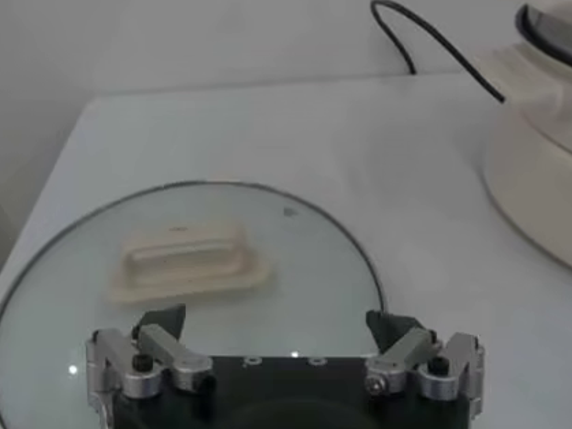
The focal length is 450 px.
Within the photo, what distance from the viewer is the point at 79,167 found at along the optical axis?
0.471 meters

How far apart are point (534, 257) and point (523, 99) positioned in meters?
0.134

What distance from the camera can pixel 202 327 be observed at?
315mm

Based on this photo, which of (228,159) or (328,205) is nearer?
(328,205)

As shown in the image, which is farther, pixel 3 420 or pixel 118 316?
pixel 118 316

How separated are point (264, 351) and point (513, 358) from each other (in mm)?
166

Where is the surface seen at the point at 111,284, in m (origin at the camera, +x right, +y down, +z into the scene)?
(-0.123, 0.049, 0.306)

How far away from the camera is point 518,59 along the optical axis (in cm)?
34.7

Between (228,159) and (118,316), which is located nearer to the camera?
(118,316)

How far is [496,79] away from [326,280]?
19.6 cm

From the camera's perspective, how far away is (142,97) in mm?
597

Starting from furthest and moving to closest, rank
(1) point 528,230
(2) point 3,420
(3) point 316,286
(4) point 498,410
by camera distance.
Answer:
(1) point 528,230
(3) point 316,286
(4) point 498,410
(2) point 3,420

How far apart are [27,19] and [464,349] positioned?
0.599 m

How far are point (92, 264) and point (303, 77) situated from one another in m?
0.403

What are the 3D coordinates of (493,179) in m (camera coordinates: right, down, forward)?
(0.189, -0.032, 0.424)

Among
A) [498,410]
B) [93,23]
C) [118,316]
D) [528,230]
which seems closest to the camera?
[498,410]

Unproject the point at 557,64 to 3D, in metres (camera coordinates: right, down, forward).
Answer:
(0.184, -0.102, 0.315)

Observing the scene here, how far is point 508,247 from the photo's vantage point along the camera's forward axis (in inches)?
15.25

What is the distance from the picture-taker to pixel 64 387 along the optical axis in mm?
275

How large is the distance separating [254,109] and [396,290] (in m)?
0.317

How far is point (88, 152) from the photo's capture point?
49.5 centimetres

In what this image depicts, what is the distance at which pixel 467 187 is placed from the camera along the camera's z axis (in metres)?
0.449

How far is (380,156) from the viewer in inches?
19.34
